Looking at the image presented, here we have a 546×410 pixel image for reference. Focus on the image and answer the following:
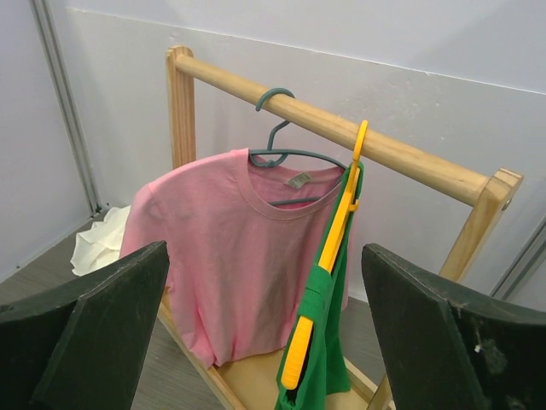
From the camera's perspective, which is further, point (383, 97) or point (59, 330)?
point (383, 97)

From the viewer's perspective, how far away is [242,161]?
1.500 ft

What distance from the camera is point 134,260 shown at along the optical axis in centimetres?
11.7

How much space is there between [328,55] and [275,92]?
278 mm

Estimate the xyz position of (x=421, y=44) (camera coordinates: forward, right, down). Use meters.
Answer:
(0.568, 0.261, -0.280)

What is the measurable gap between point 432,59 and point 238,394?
72.1 cm

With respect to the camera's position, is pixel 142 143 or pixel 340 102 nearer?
pixel 340 102

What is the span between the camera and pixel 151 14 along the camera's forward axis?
0.732 meters

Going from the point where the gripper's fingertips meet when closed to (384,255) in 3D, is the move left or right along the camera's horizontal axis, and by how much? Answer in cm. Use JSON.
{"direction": "right", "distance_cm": 4.5}

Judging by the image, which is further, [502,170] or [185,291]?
[185,291]

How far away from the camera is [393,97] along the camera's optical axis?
2.056ft

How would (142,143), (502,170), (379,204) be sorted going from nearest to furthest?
(502,170)
(379,204)
(142,143)

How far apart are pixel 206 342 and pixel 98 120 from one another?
2.297 ft

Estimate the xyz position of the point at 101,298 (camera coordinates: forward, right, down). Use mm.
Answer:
(91, -46, 24)

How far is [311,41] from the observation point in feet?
2.076

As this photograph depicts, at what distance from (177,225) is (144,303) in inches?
14.14

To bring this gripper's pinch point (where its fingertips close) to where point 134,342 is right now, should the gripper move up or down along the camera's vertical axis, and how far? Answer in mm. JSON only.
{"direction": "down", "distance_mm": 28}

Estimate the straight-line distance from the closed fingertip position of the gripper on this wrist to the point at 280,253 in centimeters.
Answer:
44.4

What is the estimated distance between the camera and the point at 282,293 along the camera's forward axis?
655 mm

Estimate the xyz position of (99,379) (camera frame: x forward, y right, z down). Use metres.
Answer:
(0.090, -0.046, 0.046)

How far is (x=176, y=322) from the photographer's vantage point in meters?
0.594

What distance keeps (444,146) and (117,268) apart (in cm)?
66.9

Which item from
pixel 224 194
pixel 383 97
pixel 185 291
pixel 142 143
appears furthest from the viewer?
pixel 142 143

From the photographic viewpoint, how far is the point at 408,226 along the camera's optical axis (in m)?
0.761

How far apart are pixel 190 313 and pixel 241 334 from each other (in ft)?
0.392

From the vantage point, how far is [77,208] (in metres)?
1.087

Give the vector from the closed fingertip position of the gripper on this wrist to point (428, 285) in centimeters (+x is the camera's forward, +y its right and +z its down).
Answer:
(-5.7, 4.6, 0.3)
